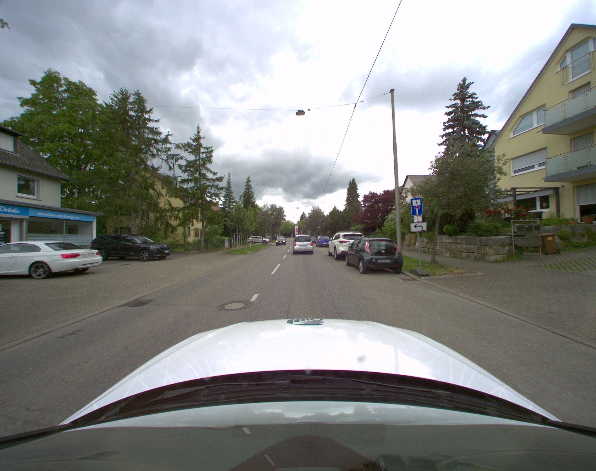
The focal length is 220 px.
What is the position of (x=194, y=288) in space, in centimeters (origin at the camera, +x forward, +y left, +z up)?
(733, 354, -175)

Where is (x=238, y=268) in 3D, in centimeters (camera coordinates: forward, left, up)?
(1149, 329, -174)

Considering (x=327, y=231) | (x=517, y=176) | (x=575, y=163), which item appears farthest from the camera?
(x=327, y=231)

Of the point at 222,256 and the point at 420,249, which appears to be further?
the point at 222,256

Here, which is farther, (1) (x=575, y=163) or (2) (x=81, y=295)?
(1) (x=575, y=163)

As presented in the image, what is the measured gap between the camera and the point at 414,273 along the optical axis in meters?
8.34

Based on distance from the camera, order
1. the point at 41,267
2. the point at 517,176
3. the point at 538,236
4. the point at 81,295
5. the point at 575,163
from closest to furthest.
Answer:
1. the point at 81,295
2. the point at 41,267
3. the point at 538,236
4. the point at 575,163
5. the point at 517,176

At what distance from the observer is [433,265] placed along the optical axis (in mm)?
9577

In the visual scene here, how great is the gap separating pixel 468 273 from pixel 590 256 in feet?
17.2

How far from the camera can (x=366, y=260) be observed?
8.63 metres

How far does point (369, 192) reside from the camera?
27933 mm

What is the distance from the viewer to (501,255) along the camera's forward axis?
998 cm

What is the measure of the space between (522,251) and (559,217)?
5.67m

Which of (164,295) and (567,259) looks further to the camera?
(567,259)

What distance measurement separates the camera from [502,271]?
7959mm

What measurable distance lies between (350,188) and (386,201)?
3625 cm

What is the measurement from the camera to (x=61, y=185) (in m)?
15.8

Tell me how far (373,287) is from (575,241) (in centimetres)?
1116

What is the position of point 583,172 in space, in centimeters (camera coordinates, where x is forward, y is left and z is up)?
(1114, -1405, 306)

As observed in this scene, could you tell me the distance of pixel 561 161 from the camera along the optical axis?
474 inches

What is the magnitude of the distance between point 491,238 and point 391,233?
996cm

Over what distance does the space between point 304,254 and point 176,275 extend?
10.3m

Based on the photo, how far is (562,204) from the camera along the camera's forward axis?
525 inches
